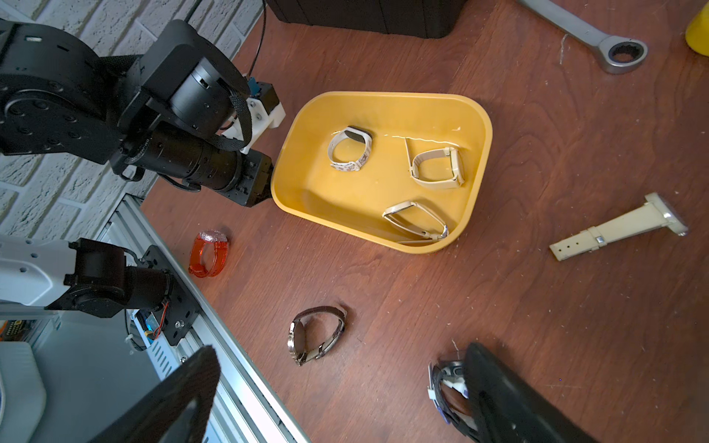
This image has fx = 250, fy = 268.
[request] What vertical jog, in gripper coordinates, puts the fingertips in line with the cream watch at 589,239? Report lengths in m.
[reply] 0.027 down
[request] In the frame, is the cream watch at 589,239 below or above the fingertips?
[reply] above
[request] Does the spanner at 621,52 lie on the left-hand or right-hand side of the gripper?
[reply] right
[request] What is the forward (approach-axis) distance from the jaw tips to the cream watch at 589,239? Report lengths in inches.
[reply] 5.1
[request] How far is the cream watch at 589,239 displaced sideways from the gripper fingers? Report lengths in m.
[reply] 0.218 right
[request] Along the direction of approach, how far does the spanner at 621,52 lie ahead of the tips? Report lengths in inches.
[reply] 9.8
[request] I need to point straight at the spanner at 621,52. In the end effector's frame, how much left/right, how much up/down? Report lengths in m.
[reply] 0.294 right and 0.117 up
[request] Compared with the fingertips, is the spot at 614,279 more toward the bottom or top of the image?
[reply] top
